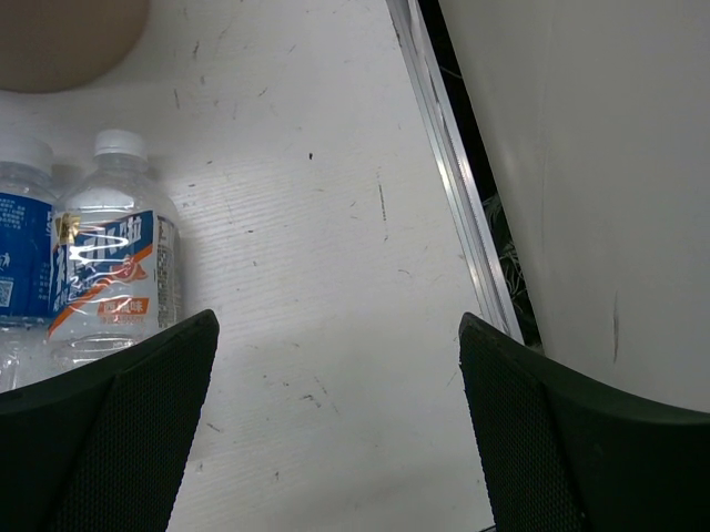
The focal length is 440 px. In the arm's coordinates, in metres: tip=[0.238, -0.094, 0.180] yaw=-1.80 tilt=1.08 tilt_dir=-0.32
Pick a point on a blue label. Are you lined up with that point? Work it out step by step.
Blue label: at (26, 218)
Where the gripper would land, going straight down: (306, 338)
Error right in the image ≈ -0.164 m
Error up in the image ≈ 0.062 m
Image right, in the arm's axes = (cos(yaw), sin(yaw)) = (cos(-1.80), sin(-1.80)) = (-0.227, -0.974)
Image up, in the arm's axes = (-sin(yaw), cos(yaw)) = (0.974, -0.227)
Move = error right * image right + error up * image up = -0.164 * (-0.227, -0.974) + 0.062 * (0.974, -0.227) = (0.098, 0.146) m
Target = tip + move = (0.238, -0.094) + (0.098, 0.146) = (0.336, 0.052) m
Distance to move = sqrt(0.098^2 + 0.146^2) = 0.176 m
Lined up (within 0.02 m)? 0.176 >= 0.02, so no
